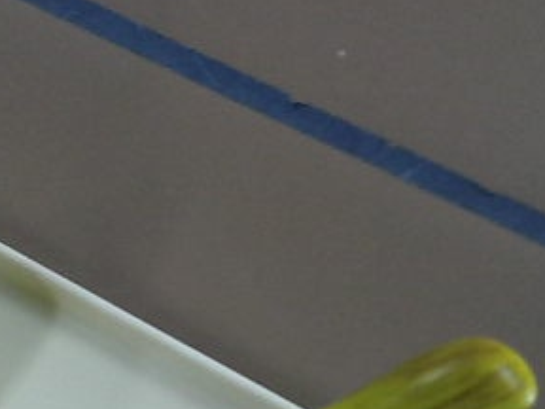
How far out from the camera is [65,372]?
25.1 cm

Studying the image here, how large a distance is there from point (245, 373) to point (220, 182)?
59 millimetres

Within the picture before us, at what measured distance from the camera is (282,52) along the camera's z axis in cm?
28.7

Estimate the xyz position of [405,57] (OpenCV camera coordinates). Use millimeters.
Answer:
(42, -46, 292)

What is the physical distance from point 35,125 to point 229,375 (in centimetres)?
9.8

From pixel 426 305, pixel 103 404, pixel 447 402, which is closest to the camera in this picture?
pixel 447 402

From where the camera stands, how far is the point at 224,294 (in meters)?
0.265

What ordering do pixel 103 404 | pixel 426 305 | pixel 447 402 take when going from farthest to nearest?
pixel 426 305 > pixel 103 404 > pixel 447 402

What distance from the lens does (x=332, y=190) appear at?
0.912 feet

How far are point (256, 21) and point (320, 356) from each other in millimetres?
108

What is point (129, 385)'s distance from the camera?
0.252 meters

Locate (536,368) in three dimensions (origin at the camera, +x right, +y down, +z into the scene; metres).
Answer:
(0.079, 0.049, 0.272)

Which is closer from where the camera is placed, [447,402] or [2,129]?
[447,402]

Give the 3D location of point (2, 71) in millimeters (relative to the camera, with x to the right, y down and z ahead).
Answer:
(-84, -42, 273)

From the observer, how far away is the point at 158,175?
27.2cm

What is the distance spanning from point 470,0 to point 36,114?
143 mm

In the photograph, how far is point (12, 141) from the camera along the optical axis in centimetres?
26.8

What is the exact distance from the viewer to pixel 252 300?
0.266 metres

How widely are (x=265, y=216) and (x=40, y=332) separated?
0.252 ft

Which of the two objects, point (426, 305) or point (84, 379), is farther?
point (426, 305)

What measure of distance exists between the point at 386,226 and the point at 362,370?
45mm

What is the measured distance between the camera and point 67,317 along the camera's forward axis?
0.254 m

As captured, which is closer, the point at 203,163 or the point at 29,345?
the point at 29,345
